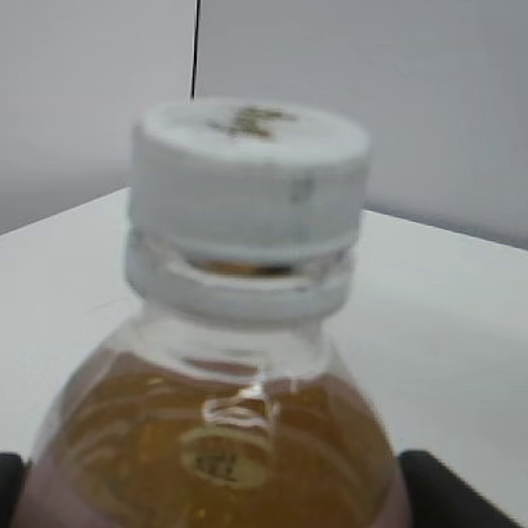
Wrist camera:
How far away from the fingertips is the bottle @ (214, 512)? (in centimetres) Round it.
3cm away.
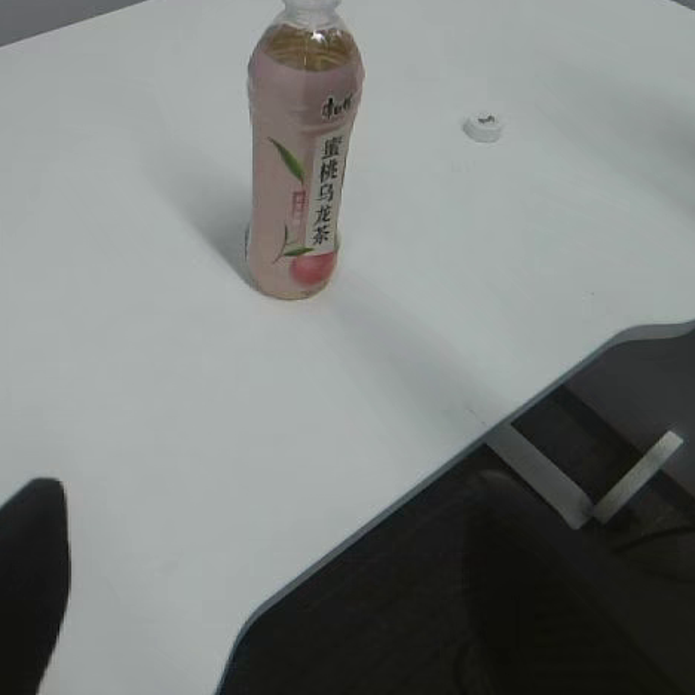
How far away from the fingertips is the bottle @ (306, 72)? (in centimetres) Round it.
30cm away.
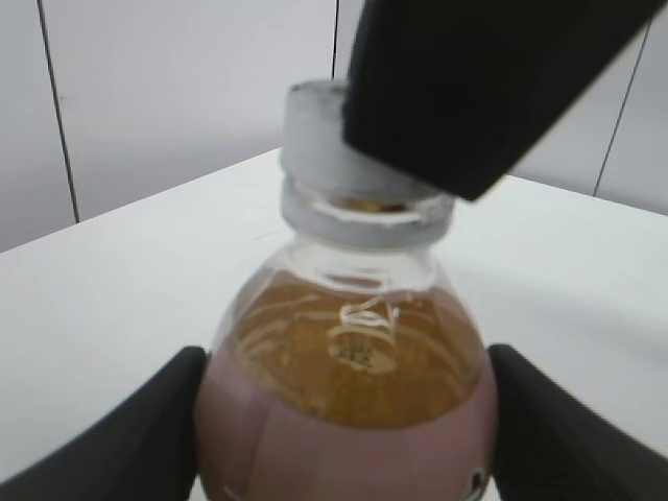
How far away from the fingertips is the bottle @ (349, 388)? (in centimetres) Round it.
3cm away.
